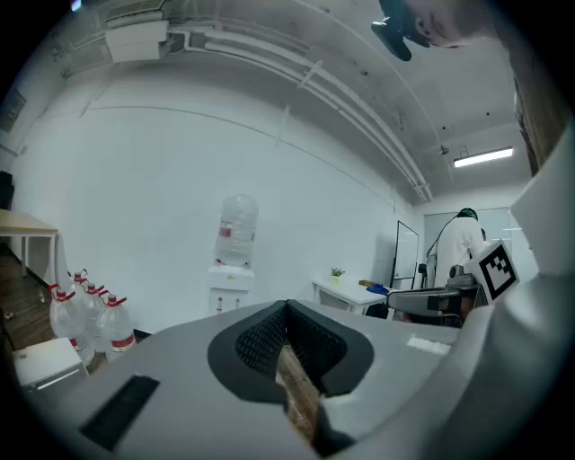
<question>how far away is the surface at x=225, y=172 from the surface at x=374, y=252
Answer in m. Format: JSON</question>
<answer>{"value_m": 2.25}</answer>
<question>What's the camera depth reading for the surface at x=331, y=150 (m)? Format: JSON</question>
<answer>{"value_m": 1.62}</answer>
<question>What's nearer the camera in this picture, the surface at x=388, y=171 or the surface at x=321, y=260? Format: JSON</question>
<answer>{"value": "surface at x=321, y=260"}</answer>
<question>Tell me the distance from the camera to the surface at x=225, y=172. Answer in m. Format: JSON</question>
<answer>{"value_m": 1.08}</answer>
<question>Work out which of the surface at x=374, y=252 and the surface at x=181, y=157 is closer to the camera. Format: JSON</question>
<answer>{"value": "surface at x=181, y=157"}</answer>
